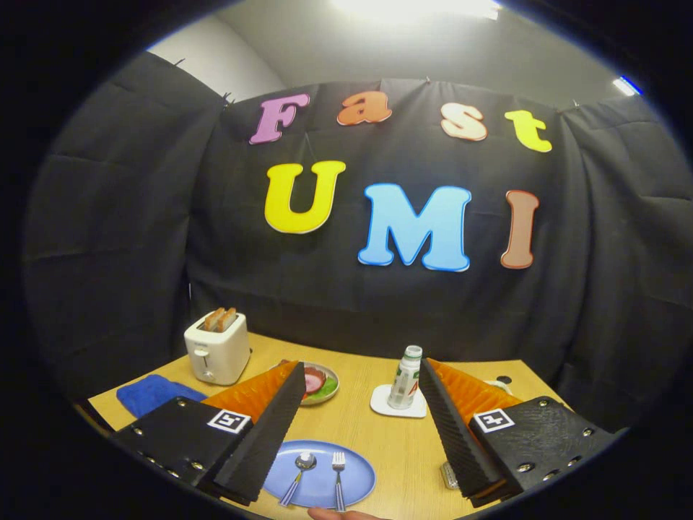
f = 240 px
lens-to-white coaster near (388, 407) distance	44.7 cm
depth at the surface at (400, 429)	36.7 cm
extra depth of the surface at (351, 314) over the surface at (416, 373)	33.3 cm
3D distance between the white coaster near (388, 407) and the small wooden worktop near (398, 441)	12.2 cm
